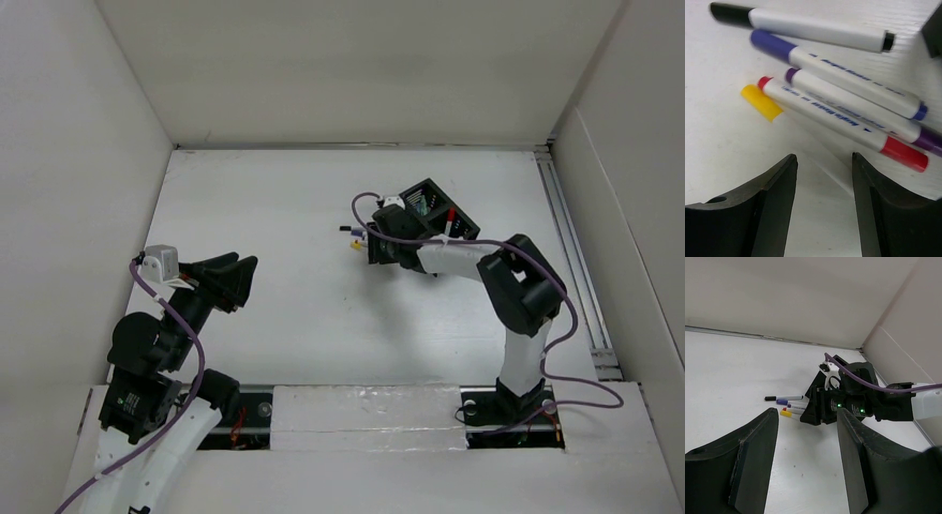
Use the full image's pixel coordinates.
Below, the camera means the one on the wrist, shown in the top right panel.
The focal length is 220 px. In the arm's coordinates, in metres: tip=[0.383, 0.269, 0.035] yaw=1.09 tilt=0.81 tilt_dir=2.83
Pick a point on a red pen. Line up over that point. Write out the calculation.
Red pen: at (842, 123)
Where the gripper would land: (825, 157)
Error right in the image ≈ 0.013 m
Error up in the image ≈ 0.024 m
Image right, in the arm's axes = (cos(yaw), sin(yaw)) = (cos(1.09), sin(1.09)) = (0.462, 0.887)
Image up, in the arm's axes = (-sin(yaw), cos(yaw)) = (-0.887, 0.462)
Move = error right × image right + error up × image up = 0.013 × (0.462, 0.887) + 0.024 × (-0.887, 0.462) = (-0.015, 0.023) m
Goal = tip + move = (0.383, 0.269) + (-0.015, 0.023) = (0.368, 0.292) m
Distance to move = √((-0.015)² + 0.023²) = 0.027 m
Lined up before the move (within 0.02 m)? 0.027 ≥ 0.02, so no
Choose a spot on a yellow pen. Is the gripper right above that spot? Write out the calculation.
Yellow pen: at (762, 104)
Where the gripper would land: (825, 157)
Error right in the image ≈ -0.042 m
Error up in the image ≈ 0.037 m
Image right, in the arm's axes = (cos(yaw), sin(yaw)) = (cos(1.09), sin(1.09)) = (0.462, 0.887)
Image up, in the arm's axes = (-sin(yaw), cos(yaw)) = (-0.887, 0.462)
Move = error right × image right + error up × image up = -0.042 × (0.462, 0.887) + 0.037 × (-0.887, 0.462) = (-0.052, -0.020) m
Goal = tip + move = (0.383, 0.269) + (-0.052, -0.020) = (0.331, 0.249) m
Distance to move = √((-0.052)² + (-0.020)²) = 0.056 m
Lined up (within 0.02 m)? 0.056 ≥ 0.02, so no
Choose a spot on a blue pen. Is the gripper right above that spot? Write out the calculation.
Blue pen: at (836, 74)
Where the gripper would land: (825, 157)
Error right in the image ≈ 0.012 m
Error up in the image ≈ 0.053 m
Image right, in the arm's axes = (cos(yaw), sin(yaw)) = (cos(1.09), sin(1.09)) = (0.462, 0.887)
Image up, in the arm's axes = (-sin(yaw), cos(yaw)) = (-0.887, 0.462)
Move = error right × image right + error up × image up = 0.012 × (0.462, 0.887) + 0.053 × (-0.887, 0.462) = (-0.041, 0.035) m
Goal = tip + move = (0.383, 0.269) + (-0.041, 0.035) = (0.342, 0.304) m
Distance to move = √((-0.041)² + 0.035²) = 0.054 m
Lined up (within 0.02 m)? 0.054 ≥ 0.02, so no
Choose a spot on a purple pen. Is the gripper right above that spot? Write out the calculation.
Purple pen: at (875, 114)
Where the gripper would land: (825, 157)
Error right in the image ≈ 0.034 m
Error up in the image ≈ 0.029 m
Image right, in the arm's axes = (cos(yaw), sin(yaw)) = (cos(1.09), sin(1.09)) = (0.462, 0.887)
Image up, in the arm's axes = (-sin(yaw), cos(yaw)) = (-0.887, 0.462)
Move = error right × image right + error up × image up = 0.034 × (0.462, 0.887) + 0.029 × (-0.887, 0.462) = (-0.010, 0.044) m
Goal = tip + move = (0.383, 0.269) + (-0.010, 0.044) = (0.373, 0.313) m
Distance to move = √((-0.010)² + 0.044²) = 0.045 m
Lined up (within 0.02 m)? 0.045 ≥ 0.02, so no
